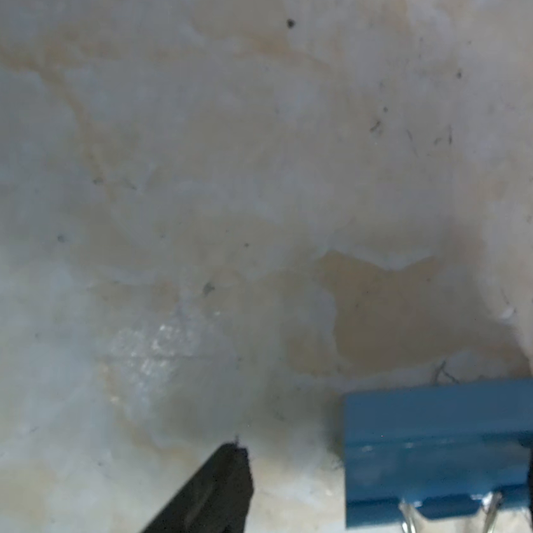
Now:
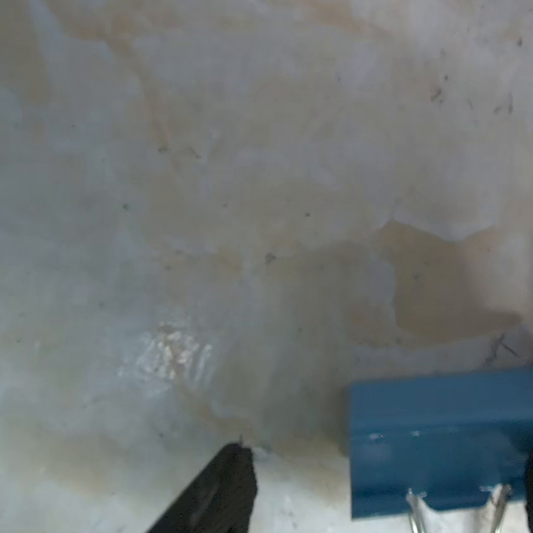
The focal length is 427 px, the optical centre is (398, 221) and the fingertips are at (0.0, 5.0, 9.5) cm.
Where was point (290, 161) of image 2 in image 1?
[228, 192]
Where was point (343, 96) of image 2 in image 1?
[281, 128]
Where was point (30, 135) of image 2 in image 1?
out of view
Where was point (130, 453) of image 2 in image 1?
[69, 482]
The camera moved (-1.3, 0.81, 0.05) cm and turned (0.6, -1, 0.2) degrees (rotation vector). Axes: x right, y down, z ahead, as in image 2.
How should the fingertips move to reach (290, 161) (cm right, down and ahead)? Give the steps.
In image 1: (228, 192)
Lens distortion: small
Without the rotation = (228, 192) rotated by (-0.6, 1, -0.2) degrees = (237, 197)
Parallax in x = 237 − 290 = -53 px
Pixels from centre = 237 − 398 = -161 px
Depth = (focal length × move right − pixels from centre × move ahead) / parallax = (427 × (-1.3) − (-161) × 0.05) / (-53) = (-555.1 − (-8.05)) / (-53) = -547.05 / (-53) = 10.3 cm
Right of the camera = (x − centre x) × depth / focal length = (290 − 398) × 10.3 / 427 = -2.6 cm
Down from the camera = (y − centre y) × depth / focal length = (161 − 221) × 10.3 / 427 = -1.4 cm
From the fingertips = (right, down, depth) − fingertips = (-2.6, -1.4, 10.3) − (0.0, 5.0, 9.5) = (-2.6, -6.4, 0.8) cm
Between the fingers? no
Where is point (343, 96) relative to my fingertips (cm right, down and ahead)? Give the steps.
In image 1: (281, 128)
Lens distortion: small
Without the rotation = (281, 128) rotated by (-0.6, 1, -0.2) degrees = (289, 133)
Parallax in x = 289 − 343 = -54 px
Pixels from centre = 289 − 398 = -109 px
Depth = (focal length × move right − pixels from centre × move ahead) / parallax = (427 × (-1.3) − (-109) × 0.05) / (-54) = (-555.1 − (-5.45)) / (-54) = -549.65 / (-54) = 10.2 cm
Right of the camera ≈ -1.3 cm
Down from the camera ≈ -2.8 cm
From the fingertips = (right, down, depth) − fingertips = (-1.3, -2.8, 10.2) − (0.0, 5.0, 9.5) = (-1.3, -7.8, 0.7) cm
Between the fingers? no
